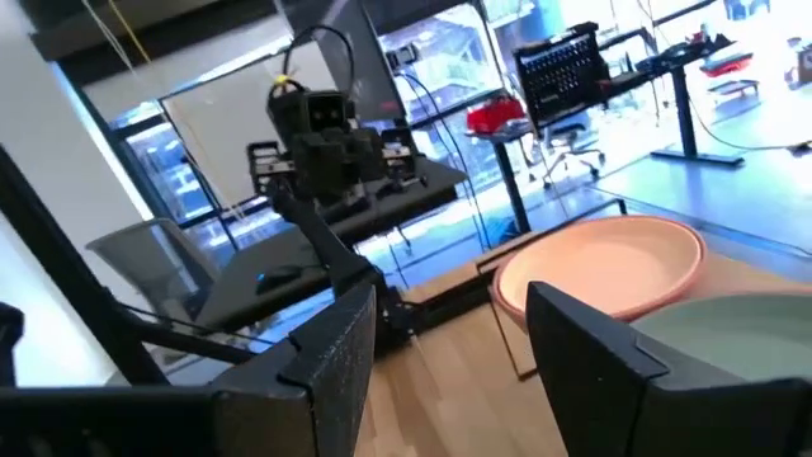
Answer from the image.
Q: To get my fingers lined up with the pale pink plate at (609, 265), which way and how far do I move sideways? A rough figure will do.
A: 19 cm right
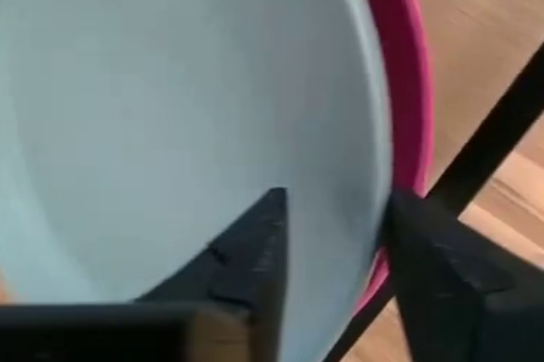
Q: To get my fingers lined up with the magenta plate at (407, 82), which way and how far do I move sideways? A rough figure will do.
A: 2 cm right
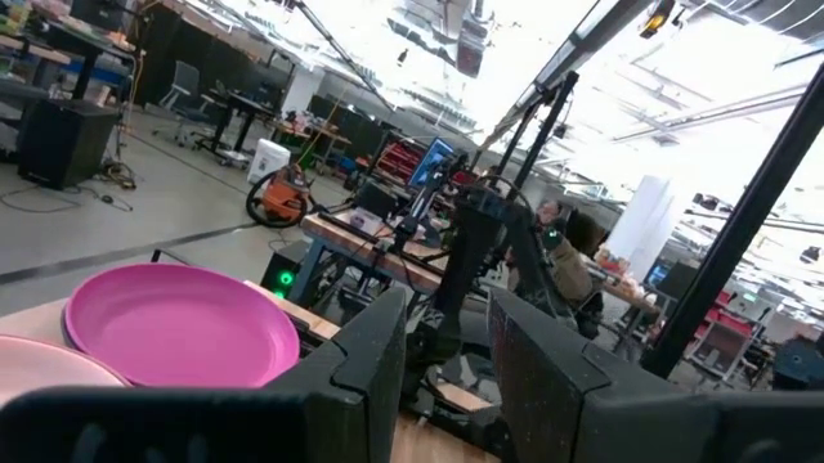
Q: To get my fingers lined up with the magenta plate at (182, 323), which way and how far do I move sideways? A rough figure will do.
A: 24 cm left
